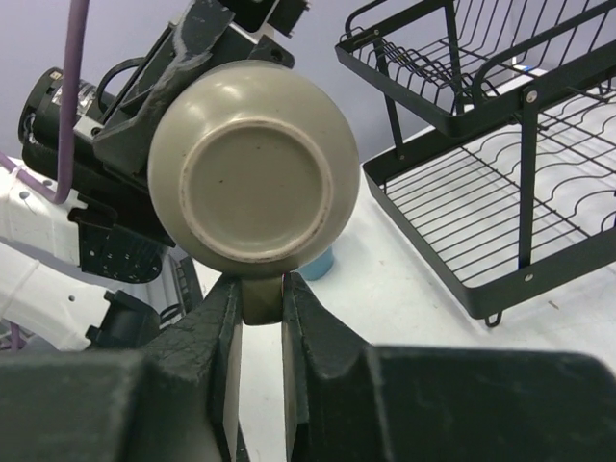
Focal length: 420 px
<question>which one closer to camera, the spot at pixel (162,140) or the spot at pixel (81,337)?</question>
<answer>the spot at pixel (162,140)</answer>
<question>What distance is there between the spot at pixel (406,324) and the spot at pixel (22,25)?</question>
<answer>59.6 cm</answer>
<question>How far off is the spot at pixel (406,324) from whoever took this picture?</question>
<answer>47.9 cm</answer>
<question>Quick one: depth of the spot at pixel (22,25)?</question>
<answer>49.3 cm</answer>
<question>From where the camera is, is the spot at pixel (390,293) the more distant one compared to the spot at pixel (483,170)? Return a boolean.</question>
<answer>false</answer>
